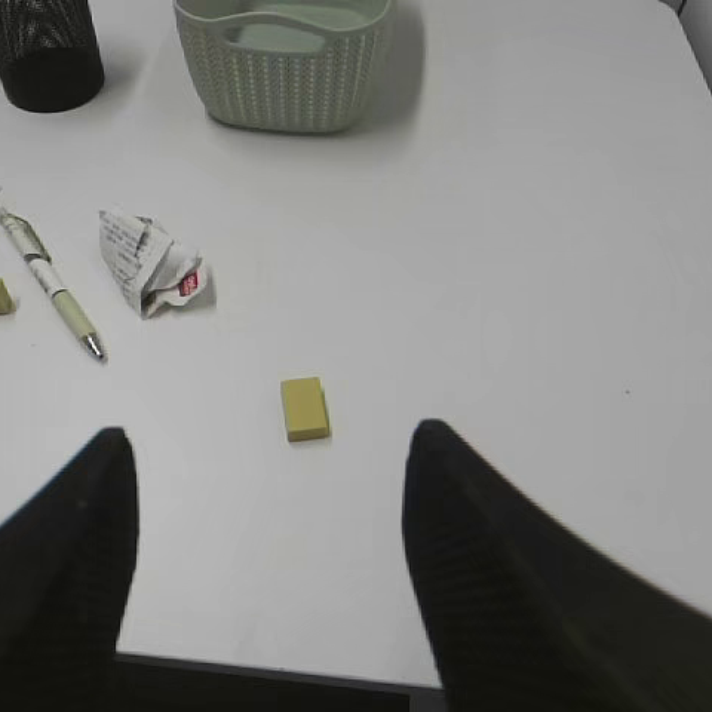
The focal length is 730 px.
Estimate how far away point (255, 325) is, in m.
0.425
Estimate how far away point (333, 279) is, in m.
0.446
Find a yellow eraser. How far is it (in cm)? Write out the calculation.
Pixel: (301, 393)
Edge pixels: (301, 378), (309, 439)
Apparent span = √((309 − 301)² + (439 − 378)²) = 62 px
True span ≈ 3.3 cm
Distance from the camera = focal length × true span / apparent span = 730 × 3.3 / 62 = 38.9 cm
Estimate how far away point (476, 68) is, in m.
0.577
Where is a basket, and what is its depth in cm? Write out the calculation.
Pixel: (275, 66)
Edge pixels: (189, 66), (383, 66)
Apparent span = 383 − 189 = 194 px
True span ≈ 13.4 cm
Distance from the camera = focal length × true span / apparent span = 730 × 13.4 / 194 = 50.4 cm
